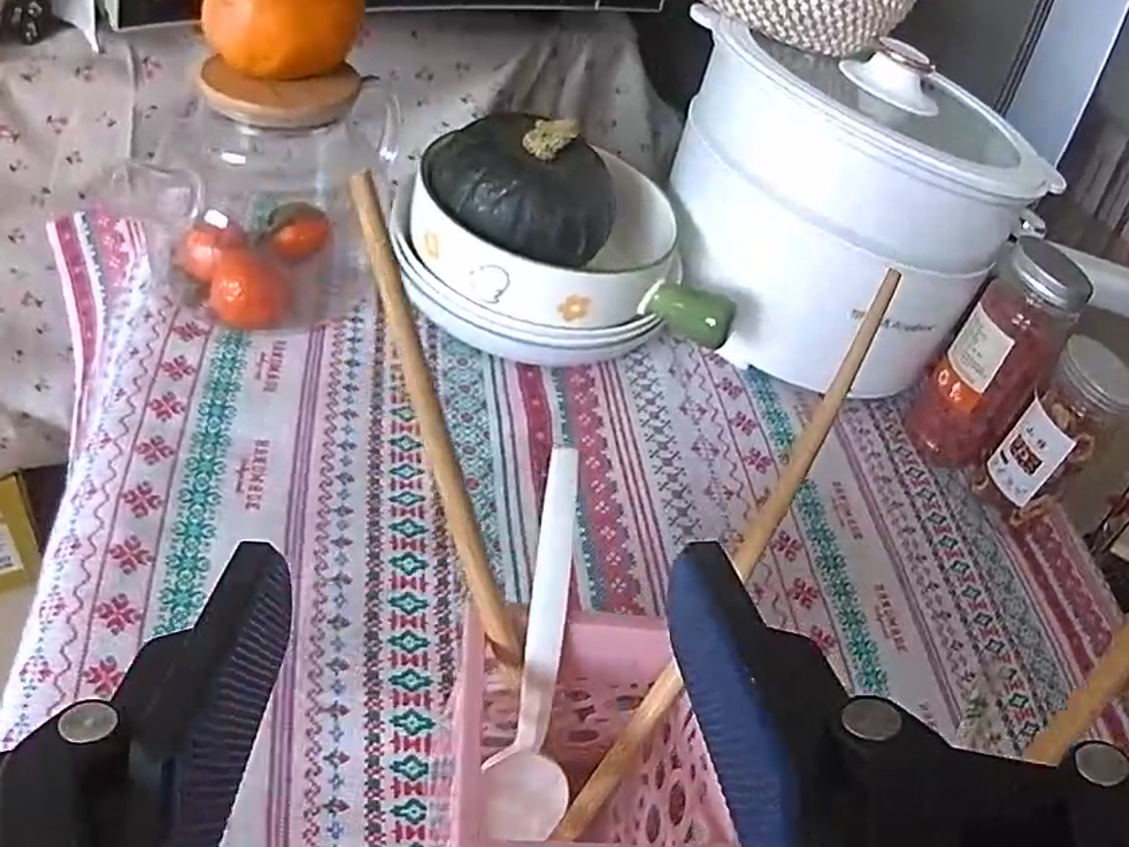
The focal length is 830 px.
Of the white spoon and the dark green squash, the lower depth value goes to the white spoon.
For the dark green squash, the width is 0.107 m.
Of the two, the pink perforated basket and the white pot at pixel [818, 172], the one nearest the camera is the pink perforated basket.
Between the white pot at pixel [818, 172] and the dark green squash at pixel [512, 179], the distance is 0.165 m.
